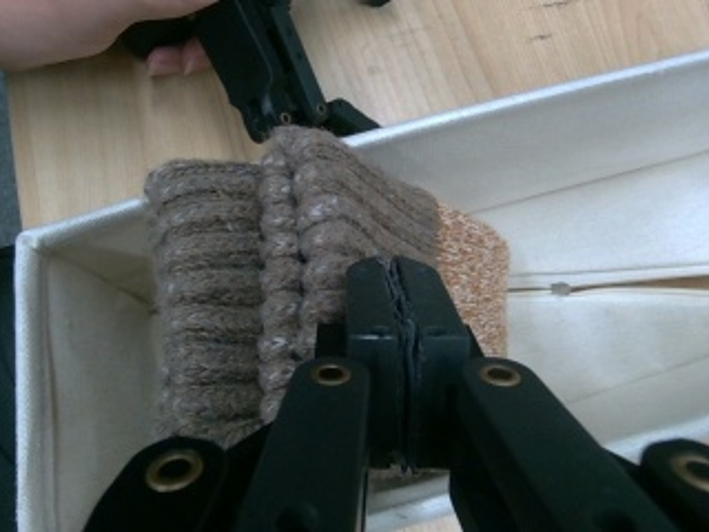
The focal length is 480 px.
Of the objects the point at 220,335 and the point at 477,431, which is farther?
the point at 220,335

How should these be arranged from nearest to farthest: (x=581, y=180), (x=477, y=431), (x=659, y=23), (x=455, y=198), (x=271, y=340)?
(x=477, y=431), (x=271, y=340), (x=455, y=198), (x=581, y=180), (x=659, y=23)

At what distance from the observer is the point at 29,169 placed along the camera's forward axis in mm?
246

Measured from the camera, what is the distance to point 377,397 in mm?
79

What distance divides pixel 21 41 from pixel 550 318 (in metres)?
0.254

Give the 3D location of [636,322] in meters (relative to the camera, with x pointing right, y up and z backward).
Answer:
(0.131, -0.026, -0.225)

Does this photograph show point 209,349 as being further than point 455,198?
No

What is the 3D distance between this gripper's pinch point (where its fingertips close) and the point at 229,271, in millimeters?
38

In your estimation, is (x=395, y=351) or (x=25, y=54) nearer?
(x=395, y=351)

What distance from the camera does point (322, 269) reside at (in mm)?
104

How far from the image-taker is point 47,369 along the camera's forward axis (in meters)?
0.136

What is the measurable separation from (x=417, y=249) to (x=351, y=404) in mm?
98

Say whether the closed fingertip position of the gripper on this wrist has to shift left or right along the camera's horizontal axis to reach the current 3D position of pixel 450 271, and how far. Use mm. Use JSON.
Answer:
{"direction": "right", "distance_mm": 27}

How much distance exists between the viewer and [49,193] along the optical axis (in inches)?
9.56

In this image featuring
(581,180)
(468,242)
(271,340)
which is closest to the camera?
(271,340)

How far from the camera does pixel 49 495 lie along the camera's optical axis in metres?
0.127

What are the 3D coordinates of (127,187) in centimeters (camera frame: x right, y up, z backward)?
(-11.6, 4.0, -24.4)

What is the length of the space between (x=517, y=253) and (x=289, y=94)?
0.129m

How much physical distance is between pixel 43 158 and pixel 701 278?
0.337 m

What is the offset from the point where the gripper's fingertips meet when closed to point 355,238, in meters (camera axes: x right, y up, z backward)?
(-0.007, 0.013, -0.001)

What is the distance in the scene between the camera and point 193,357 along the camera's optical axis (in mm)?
107

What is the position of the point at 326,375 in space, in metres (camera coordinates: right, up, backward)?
(-0.004, -0.016, -0.072)

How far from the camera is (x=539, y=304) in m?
0.226

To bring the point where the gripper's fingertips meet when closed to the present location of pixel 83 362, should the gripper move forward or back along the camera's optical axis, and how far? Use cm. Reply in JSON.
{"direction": "forward", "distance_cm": 4.2}

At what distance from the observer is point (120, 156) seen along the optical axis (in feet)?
0.816

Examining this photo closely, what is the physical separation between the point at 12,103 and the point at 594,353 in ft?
1.059

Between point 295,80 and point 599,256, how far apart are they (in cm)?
16.4
